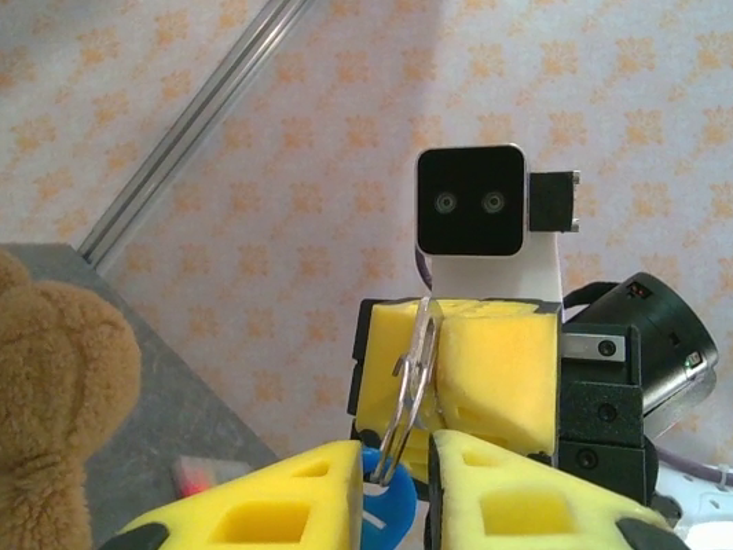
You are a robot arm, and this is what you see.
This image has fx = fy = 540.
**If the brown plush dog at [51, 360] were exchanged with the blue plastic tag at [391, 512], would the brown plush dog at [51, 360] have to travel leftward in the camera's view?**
no

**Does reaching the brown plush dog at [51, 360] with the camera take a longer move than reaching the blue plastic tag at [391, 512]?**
yes

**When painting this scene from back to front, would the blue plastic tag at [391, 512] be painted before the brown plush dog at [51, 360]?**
no

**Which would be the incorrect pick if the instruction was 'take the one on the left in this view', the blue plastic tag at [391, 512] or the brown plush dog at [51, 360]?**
the blue plastic tag

